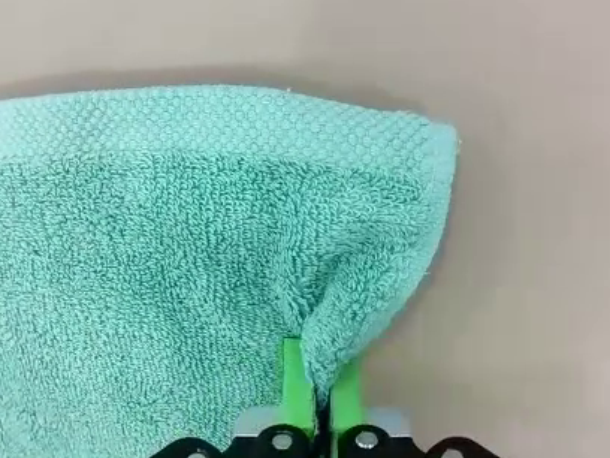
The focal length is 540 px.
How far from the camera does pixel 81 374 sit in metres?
0.151

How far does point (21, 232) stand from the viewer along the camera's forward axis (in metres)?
0.138

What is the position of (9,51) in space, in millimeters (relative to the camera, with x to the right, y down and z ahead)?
(-86, -52, 136)

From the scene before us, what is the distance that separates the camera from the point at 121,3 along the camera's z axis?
13.0 centimetres

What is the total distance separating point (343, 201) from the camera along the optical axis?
125 mm

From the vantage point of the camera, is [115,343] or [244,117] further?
[115,343]

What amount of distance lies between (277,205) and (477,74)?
0.061 metres

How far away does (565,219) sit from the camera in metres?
0.139

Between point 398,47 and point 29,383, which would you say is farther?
point 29,383

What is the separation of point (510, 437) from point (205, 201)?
12.4cm

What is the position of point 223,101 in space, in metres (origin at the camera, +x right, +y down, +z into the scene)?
(-0.019, -0.030, 0.125)

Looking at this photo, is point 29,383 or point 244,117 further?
point 29,383

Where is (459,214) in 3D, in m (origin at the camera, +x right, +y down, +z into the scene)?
(0.041, -0.004, 0.141)

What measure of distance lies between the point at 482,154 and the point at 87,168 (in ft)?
0.335

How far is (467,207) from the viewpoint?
0.140m

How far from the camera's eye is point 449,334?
15.2cm

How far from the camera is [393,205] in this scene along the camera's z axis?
125 mm

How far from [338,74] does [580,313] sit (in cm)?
9.9

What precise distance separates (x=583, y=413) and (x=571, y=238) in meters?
0.065

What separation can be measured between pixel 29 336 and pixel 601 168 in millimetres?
174

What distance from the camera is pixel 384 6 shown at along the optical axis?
12.6 centimetres
